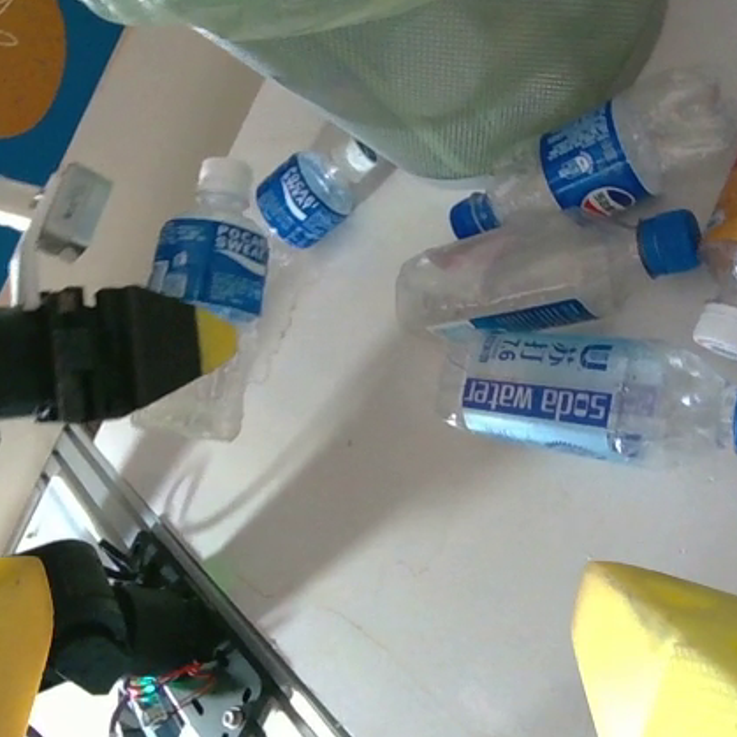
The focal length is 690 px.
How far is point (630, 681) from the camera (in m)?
0.08
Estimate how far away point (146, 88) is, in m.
0.69
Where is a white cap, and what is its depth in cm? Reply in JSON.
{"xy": [734, 333], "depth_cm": 29.8}
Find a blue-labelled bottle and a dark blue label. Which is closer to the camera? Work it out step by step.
Blue-labelled bottle: at (620, 400), depth ≈ 30.7 cm
Dark blue label: at (584, 166), depth ≈ 35.8 cm
Compare the depths: 30.7 < 35.8
Closer: blue-labelled bottle
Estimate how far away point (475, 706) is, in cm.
36.5
